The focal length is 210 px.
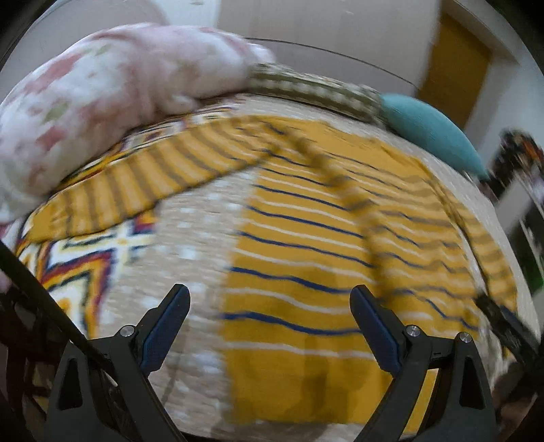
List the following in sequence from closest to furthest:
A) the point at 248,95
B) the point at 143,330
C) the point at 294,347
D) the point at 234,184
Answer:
1. the point at 143,330
2. the point at 294,347
3. the point at 234,184
4. the point at 248,95

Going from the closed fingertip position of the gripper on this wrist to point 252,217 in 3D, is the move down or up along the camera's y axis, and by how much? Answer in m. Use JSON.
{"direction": "up", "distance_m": 0.047}

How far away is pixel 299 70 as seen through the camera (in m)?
1.636

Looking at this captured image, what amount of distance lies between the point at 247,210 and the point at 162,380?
0.627 feet

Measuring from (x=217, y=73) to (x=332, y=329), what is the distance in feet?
1.930

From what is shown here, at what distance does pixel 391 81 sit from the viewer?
145.3cm

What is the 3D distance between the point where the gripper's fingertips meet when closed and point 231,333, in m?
0.051

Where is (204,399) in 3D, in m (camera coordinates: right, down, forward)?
(-0.047, 0.123, 0.108)

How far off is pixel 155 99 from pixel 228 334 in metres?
0.456

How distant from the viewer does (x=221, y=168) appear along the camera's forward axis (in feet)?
0.889

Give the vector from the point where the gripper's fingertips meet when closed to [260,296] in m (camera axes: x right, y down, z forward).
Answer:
(-0.008, 0.020, 0.031)

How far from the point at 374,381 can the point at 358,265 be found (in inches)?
4.55

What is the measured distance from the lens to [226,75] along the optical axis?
45.7cm

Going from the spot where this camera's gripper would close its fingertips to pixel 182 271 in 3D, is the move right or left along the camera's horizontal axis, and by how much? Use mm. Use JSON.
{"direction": "left", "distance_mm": 75}

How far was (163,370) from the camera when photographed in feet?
0.375

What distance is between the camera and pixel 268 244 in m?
0.203

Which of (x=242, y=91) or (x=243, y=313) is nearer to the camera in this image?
(x=243, y=313)

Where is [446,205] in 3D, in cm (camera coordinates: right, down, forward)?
(32.7, -4.3, 28.7)

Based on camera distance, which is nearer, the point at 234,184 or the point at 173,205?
the point at 173,205

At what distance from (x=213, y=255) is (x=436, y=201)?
0.365 metres

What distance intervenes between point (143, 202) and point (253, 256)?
6.13 inches

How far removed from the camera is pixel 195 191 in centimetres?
24.8

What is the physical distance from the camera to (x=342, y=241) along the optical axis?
0.218 metres

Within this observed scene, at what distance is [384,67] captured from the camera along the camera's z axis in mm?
1366

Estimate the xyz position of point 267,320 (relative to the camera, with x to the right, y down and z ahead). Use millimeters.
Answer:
(-2, 69, 148)

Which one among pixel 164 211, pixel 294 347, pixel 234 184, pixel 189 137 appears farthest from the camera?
pixel 189 137

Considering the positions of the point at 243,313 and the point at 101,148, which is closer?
the point at 243,313
